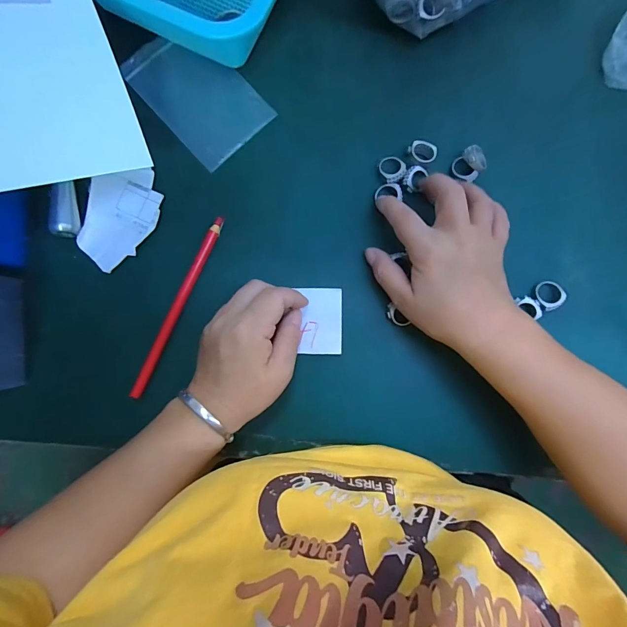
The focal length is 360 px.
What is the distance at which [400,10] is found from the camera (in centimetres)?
30.7

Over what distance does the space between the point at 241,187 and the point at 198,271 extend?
85 mm

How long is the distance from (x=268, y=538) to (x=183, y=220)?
24.9 centimetres

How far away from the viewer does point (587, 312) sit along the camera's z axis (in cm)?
31.7

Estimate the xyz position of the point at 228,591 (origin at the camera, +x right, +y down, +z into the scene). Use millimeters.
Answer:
(-32, 104, 134)

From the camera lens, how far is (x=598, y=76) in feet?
1.111

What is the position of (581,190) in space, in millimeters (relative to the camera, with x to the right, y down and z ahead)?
(248, -114, 333)

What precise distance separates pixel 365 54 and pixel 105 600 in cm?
41.6

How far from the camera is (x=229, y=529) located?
0.527 ft

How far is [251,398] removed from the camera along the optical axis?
0.851ft

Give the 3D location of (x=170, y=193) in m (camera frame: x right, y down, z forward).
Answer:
(-0.123, -0.103, 0.311)

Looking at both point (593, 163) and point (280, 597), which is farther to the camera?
point (593, 163)

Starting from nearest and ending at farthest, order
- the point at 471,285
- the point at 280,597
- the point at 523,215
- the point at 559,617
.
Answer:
the point at 280,597 → the point at 559,617 → the point at 471,285 → the point at 523,215

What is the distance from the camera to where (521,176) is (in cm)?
32.6

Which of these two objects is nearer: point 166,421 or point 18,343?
point 166,421

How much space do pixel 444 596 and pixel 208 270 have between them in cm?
26.5

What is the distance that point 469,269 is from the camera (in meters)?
0.263

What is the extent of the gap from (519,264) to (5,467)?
1532 millimetres

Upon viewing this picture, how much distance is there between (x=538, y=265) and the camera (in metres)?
0.320

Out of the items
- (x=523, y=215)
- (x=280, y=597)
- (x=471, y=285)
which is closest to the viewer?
(x=280, y=597)

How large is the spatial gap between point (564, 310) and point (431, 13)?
27.9 cm

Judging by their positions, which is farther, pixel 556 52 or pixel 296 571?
pixel 556 52

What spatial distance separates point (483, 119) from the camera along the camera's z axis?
337 millimetres
